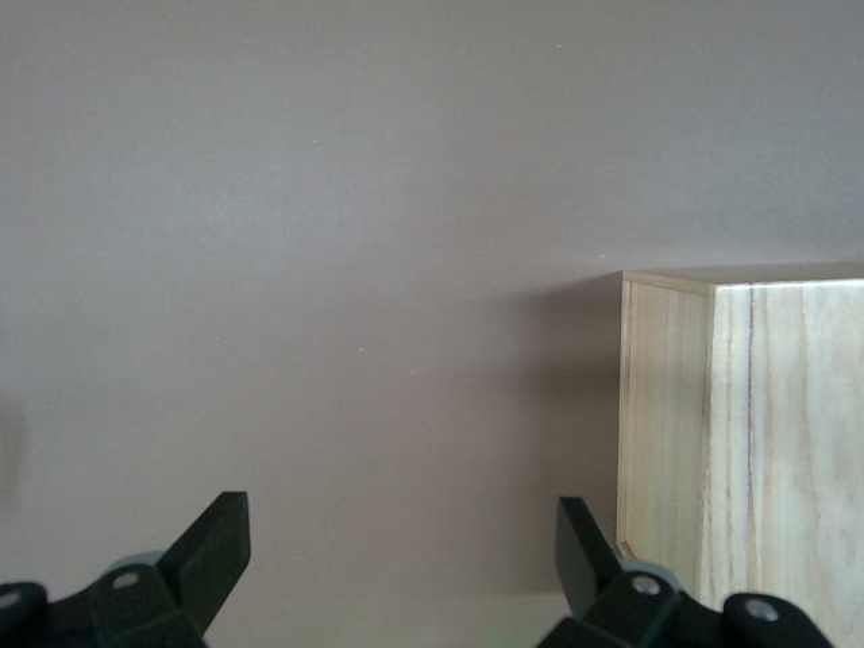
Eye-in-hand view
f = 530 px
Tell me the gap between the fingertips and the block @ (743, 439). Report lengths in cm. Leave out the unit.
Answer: 36.1
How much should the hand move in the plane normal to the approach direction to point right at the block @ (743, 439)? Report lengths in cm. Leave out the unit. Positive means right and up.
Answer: [25.6, -4.8]
